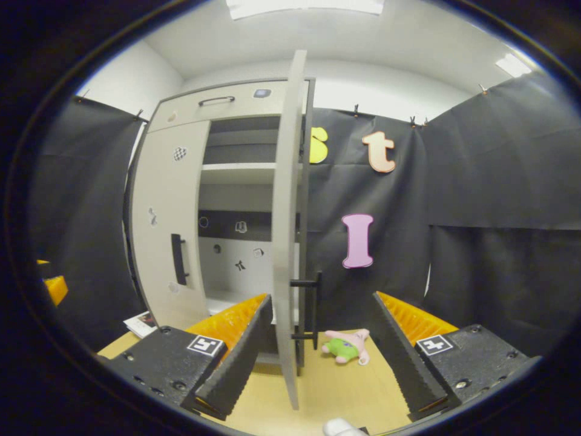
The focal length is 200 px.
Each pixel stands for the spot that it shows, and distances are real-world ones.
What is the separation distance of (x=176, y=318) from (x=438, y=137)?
5.047 feet

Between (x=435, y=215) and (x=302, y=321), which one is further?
(x=435, y=215)

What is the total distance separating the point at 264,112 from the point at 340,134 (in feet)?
2.283

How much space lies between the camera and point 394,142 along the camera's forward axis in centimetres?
95.9

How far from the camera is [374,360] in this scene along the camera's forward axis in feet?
1.745

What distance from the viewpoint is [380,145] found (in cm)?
95.9

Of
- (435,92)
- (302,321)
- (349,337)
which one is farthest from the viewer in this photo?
(435,92)

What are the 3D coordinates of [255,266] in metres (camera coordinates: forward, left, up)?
(0.818, 0.157, -0.236)

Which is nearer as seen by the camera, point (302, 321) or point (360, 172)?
point (302, 321)

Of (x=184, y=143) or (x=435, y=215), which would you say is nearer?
(x=184, y=143)

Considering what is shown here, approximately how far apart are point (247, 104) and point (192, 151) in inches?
8.11

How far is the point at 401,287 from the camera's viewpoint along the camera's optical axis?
0.941 m

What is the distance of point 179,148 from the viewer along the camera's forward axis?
0.452m

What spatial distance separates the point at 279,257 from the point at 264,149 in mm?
664

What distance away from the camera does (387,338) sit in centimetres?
8.7

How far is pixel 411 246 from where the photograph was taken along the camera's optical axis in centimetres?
93.4

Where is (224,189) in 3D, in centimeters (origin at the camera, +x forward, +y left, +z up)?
(81.2, 29.4, 14.2)

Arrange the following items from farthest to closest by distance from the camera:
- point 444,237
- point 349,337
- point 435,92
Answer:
point 435,92 > point 444,237 > point 349,337

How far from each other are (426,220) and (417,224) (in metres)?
0.070

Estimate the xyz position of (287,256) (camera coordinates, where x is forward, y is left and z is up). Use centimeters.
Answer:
(17.9, 0.3, -4.1)

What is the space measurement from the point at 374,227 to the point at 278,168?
2.966ft

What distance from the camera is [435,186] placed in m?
0.851

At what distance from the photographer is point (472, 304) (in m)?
0.538
